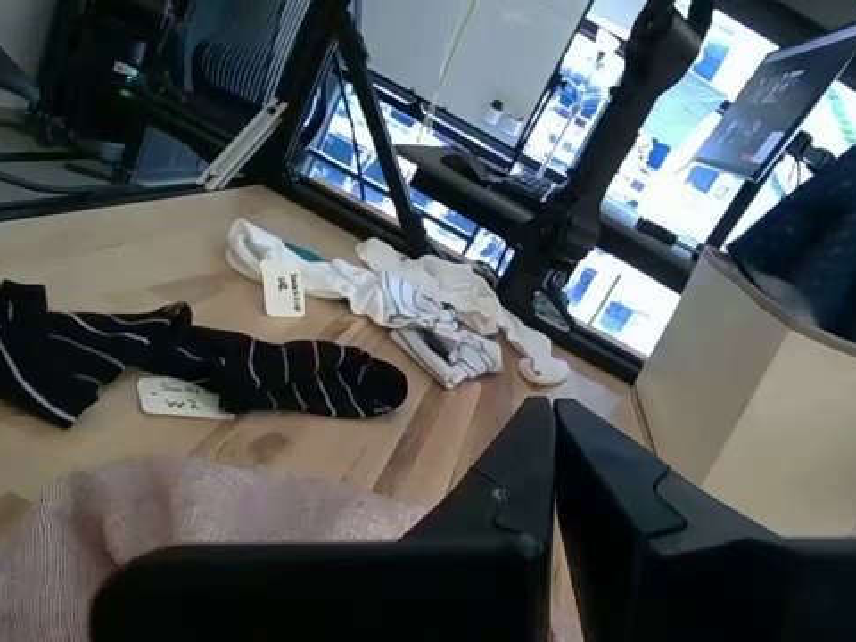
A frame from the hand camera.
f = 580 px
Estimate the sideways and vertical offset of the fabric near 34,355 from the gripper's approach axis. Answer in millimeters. left: 259 millimeters and down: 66 millimeters
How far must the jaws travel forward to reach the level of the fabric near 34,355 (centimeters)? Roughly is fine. 18 centimeters
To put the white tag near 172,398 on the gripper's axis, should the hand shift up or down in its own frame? down
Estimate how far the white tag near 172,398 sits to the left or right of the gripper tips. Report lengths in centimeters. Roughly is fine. left: 20 centimeters
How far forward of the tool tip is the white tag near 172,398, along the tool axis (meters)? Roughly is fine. 0.20 meters
